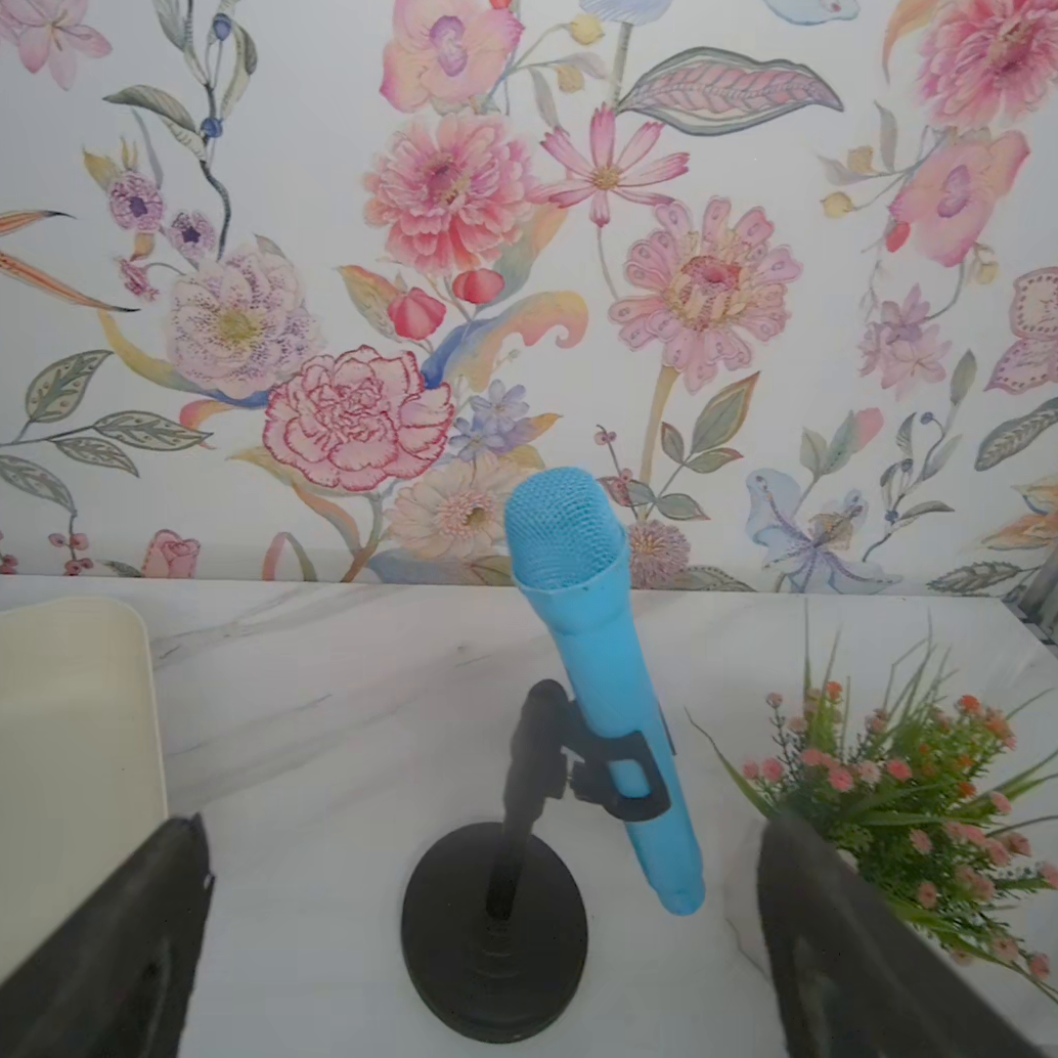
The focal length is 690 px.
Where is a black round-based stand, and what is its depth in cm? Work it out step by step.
Location: (497, 975)
Opposite edges: (401, 933), (586, 933)
Apparent size = 586 - 401 = 185 px
Real size: about 10.9 cm
Depth = focal length * real size / apparent size = 690 * 10.9 / 185 = 40.7 cm
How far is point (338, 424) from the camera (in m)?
0.579
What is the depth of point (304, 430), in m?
0.579
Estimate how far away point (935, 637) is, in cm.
68.0
